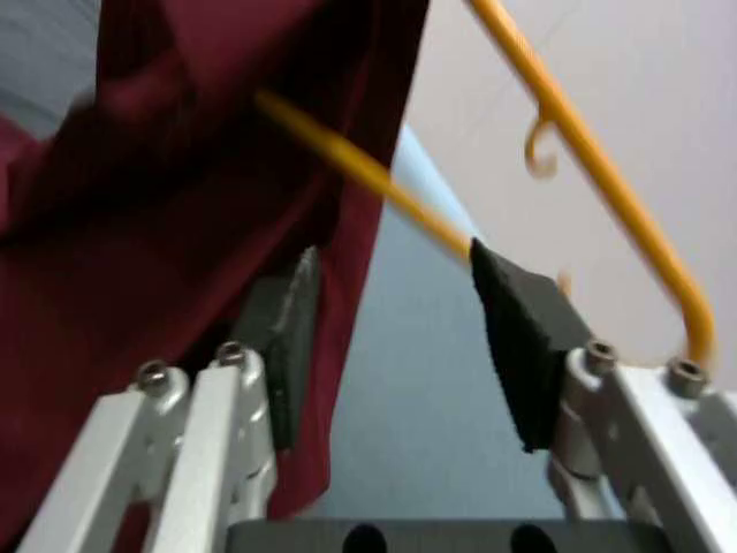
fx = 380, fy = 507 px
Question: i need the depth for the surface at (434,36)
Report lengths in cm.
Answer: roughly 69.6 centimeters

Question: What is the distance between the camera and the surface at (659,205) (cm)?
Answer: roughly 53.2 centimeters

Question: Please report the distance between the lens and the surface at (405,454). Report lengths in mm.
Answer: roughly 547 millimeters

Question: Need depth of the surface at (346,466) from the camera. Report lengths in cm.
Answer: roughly 58.0 centimeters

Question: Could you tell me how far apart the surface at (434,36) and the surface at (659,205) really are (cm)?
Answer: roughly 42.3 centimeters

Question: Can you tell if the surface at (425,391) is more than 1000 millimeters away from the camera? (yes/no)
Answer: no

